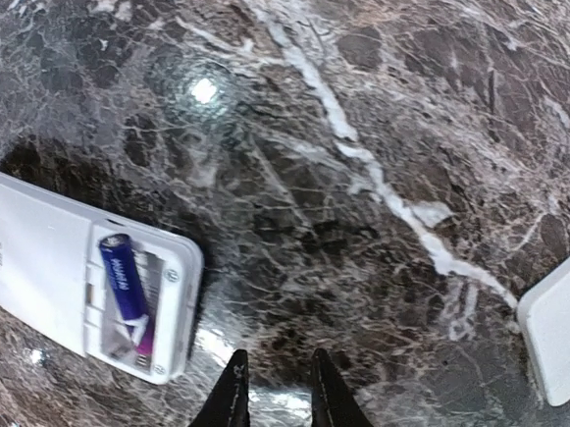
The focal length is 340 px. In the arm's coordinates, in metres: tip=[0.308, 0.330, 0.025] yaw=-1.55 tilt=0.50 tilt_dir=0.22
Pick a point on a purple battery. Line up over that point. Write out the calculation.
Purple battery: at (116, 247)
Where the gripper would land: (283, 347)
Gap right in the picture ≈ -0.045 m
Gap up in the picture ≈ 0.036 m
Picture right, in the arm's axes = (cos(yaw), sin(yaw)) = (cos(-1.55), sin(-1.55)) = (0.021, -1.000)
Picture up, in the arm's axes = (-sin(yaw), cos(yaw)) = (1.000, 0.021)
Move = gap right × picture right + gap up × picture up = -0.045 × (0.021, -1.000) + 0.036 × (1.000, 0.021) = (0.035, 0.046) m
New position = tip + move = (0.308, 0.330) + (0.035, 0.046) = (0.343, 0.376) m
Distance to move = √(0.035² + 0.046²) = 0.058 m
Lined up already (within 0.02 m)? 0.058 ≥ 0.02, so no
